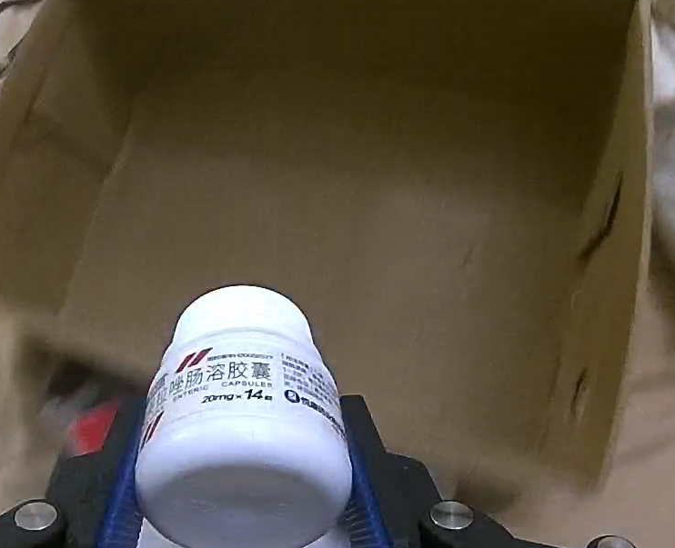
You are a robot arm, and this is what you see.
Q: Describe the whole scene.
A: A gripper with dark jaws holds a white plastic bottle with a printed label. Behind it is an open, empty cardboard box with worn spots on its right side. Something red is partly visible at the lower left.
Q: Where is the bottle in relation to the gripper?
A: The bottle is held between the two jaws of the gripper.
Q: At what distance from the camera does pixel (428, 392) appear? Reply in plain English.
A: Roughly 9.9in.
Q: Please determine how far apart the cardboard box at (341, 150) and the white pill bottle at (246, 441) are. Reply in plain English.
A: About 9.3in, straight-line.
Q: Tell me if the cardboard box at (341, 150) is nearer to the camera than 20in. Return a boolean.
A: true
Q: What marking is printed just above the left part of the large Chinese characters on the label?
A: Slanted red stripes
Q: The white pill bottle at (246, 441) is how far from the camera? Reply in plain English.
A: 3.3in, roughly.
